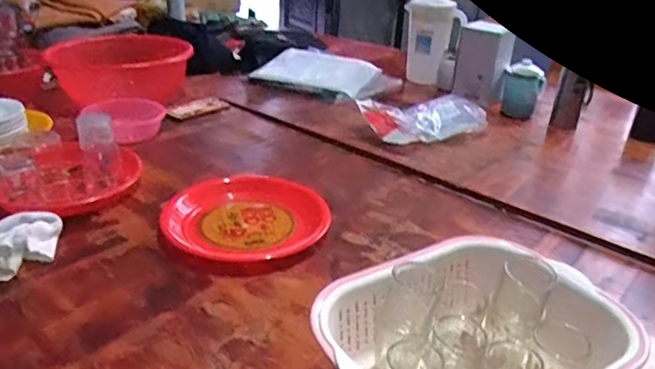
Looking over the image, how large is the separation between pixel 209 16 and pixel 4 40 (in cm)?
103.3

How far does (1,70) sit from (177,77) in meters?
0.420

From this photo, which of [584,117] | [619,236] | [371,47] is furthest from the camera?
[371,47]

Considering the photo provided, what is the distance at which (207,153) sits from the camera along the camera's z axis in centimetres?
117.3

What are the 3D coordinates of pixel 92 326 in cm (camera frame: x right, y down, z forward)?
(-29.0, 17.5, 66.8)

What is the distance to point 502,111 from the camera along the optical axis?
142.7 centimetres

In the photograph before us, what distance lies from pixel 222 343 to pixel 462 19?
1.221 m

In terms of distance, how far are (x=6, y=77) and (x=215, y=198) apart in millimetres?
808

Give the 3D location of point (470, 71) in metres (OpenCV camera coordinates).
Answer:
(0.380, -0.299, 1.431)

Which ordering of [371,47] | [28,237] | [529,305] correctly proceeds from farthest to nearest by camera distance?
[371,47] > [28,237] > [529,305]

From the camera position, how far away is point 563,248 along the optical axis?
0.867m

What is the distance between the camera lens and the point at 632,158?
1.305m

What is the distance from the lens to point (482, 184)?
3.431 feet

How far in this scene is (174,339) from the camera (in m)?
0.644

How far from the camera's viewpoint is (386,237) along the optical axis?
859mm

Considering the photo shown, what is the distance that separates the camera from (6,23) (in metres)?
1.313

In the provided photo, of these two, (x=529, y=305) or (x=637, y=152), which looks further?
(x=637, y=152)

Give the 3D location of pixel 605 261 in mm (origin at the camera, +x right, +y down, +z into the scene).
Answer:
(432, 120, 840)

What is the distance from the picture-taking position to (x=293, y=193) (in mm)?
917

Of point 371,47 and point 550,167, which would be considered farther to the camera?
point 371,47

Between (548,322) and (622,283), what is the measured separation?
0.313 meters

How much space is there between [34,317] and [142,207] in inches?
11.21

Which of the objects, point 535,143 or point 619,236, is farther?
point 535,143
